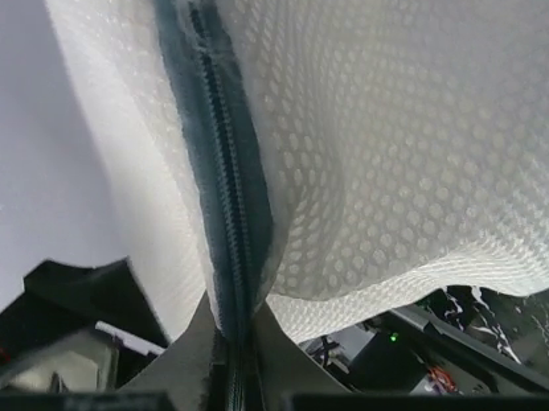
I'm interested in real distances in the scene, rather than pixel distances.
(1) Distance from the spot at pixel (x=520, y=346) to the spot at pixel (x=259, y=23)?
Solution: around 33.3 centimeters
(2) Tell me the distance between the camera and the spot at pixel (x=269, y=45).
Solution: around 11.2 centimeters
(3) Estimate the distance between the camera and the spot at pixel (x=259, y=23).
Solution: around 11.1 centimeters
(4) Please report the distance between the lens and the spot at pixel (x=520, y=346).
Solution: around 36.2 centimeters
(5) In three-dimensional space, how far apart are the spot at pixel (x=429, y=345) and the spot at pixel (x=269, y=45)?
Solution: around 42.8 centimeters
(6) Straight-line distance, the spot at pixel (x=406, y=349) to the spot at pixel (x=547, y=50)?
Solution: around 41.4 centimeters
